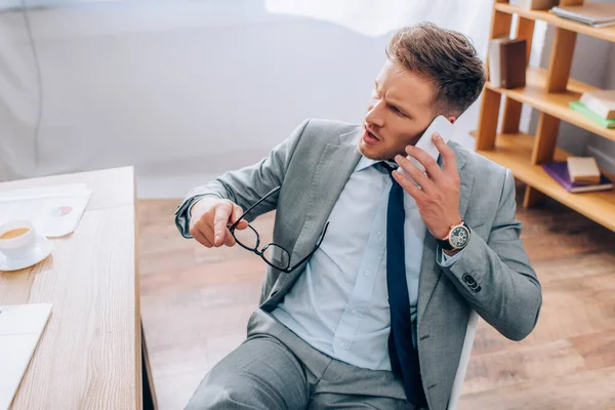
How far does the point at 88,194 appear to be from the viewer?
1.46 metres

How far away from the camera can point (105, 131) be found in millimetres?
2848

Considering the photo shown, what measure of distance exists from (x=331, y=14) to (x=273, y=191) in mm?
1647

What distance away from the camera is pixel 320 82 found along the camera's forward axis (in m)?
2.93

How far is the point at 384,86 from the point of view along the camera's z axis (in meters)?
1.24

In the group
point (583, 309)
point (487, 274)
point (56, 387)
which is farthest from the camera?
point (583, 309)

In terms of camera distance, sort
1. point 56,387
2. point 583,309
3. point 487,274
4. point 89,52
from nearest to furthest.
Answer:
1. point 56,387
2. point 487,274
3. point 583,309
4. point 89,52

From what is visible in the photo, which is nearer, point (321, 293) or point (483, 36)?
point (321, 293)

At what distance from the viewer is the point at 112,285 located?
3.78ft

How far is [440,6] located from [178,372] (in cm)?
203

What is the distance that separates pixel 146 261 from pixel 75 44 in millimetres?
1033

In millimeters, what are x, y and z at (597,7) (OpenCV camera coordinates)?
(1174, -800, 2414)

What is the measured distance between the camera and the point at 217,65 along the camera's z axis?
2.80 m

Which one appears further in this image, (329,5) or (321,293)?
(329,5)

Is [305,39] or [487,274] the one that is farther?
[305,39]

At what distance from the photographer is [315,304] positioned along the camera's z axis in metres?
1.33

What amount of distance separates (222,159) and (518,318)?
206 cm

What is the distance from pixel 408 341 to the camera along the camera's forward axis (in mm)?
1249

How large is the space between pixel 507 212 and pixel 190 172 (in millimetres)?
2016

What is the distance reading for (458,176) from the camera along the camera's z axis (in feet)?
3.89

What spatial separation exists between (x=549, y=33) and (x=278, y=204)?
7.13ft

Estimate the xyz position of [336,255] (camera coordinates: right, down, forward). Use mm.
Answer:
(65, 112, 1319)

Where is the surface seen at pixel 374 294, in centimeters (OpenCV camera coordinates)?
(15, 19, 129)
